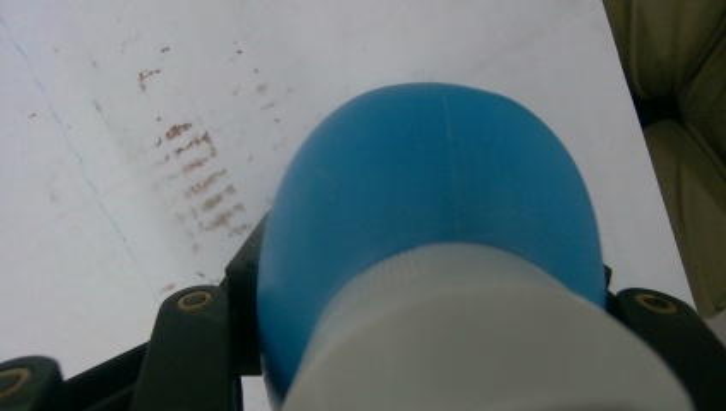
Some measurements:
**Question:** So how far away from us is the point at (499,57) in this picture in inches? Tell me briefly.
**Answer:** Close to 8.6 inches.

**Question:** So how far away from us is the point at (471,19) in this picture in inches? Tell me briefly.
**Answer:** Close to 8.5 inches.

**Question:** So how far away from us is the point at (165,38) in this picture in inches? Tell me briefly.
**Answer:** Close to 8.5 inches.

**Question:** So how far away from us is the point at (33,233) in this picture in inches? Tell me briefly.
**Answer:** Close to 8.9 inches.

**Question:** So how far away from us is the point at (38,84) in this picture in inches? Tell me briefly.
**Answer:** Close to 8.5 inches.

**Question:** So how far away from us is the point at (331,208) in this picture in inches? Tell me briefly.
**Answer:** Close to 3.3 inches.

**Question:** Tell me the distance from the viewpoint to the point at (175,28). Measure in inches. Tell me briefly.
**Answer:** Around 8.5 inches.

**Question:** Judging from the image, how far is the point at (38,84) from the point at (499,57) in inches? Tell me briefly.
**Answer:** Roughly 10.7 inches in a straight line.

